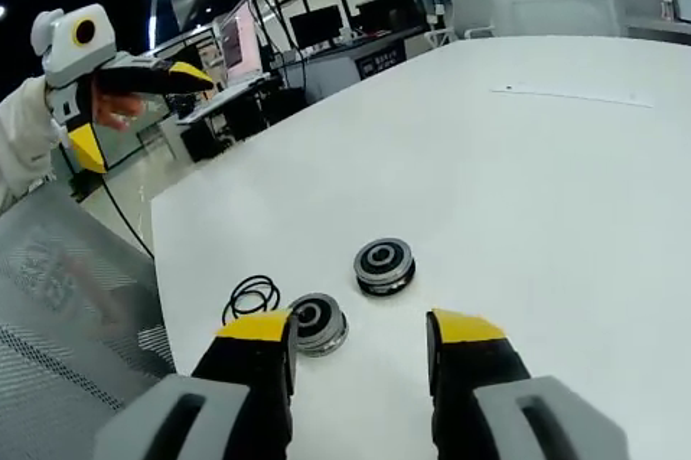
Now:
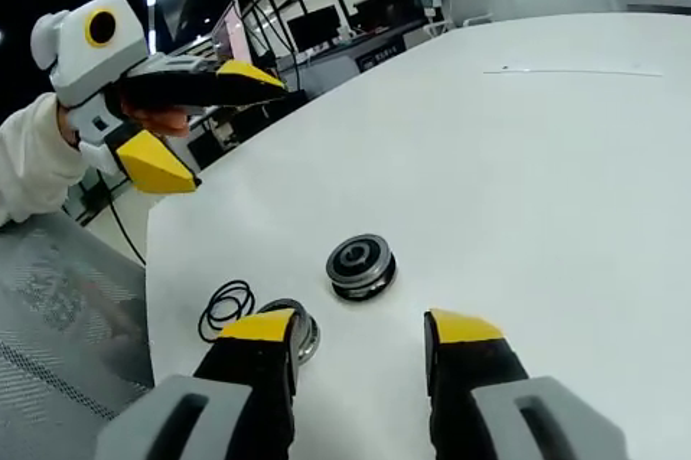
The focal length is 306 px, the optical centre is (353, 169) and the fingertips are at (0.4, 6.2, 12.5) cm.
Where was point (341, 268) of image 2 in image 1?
[368, 267]
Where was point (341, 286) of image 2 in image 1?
[366, 282]
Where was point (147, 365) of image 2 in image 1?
[163, 357]
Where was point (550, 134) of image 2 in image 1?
[549, 157]
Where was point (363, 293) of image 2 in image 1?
[385, 290]
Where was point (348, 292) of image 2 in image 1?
[372, 287]
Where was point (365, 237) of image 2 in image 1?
[390, 240]
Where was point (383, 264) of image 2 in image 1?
[405, 266]
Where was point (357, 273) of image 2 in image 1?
[382, 272]
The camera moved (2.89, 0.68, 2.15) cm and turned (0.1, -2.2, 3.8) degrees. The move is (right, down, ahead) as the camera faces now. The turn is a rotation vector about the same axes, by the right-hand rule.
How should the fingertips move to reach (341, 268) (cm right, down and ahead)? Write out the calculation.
In image 1: (368, 267)
Lens distortion: small
Corrected for the turn = (368, 267) rotated by (-0.1, 2.2, -3.8) degrees = (386, 266)
Shift in x = 386 − 341 = 45 px
Pixels from centre = 386 − 353 = 33 px
Depth = (focal length × move right − pixels from centre × move ahead) / shift = (306 × 2.89 − 33 × 2.15) / 45 = (884.34 − 70.95) / 45 = 813.39 / 45 = 18.1 cm
Right of the camera ≈ -0.8 cm
Down from the camera ≈ 6.1 cm
Offset = (right, down, depth) − fingertips = (-0.8, 6.1, 18.1) − (0.4, 6.2, 12.5) = (-1.2, -0.1, 5.6) cm
Would closing now pinch that exact spot? no
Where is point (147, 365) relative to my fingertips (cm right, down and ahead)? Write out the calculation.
In image 1: (163, 357)
Lens distortion: too large to triangulate
Depth ≈ 19.2 cm
Right of the camera ≈ -19.2 cm
Down from the camera ≈ 18.3 cm
Offset = (right, down, depth) − fingertips = (-19.2, 18.3, 19.2) − (0.4, 6.2, 12.5) = (-19.6, 12.1, 6.7) cm
Would closing now pinch that exact spot? no
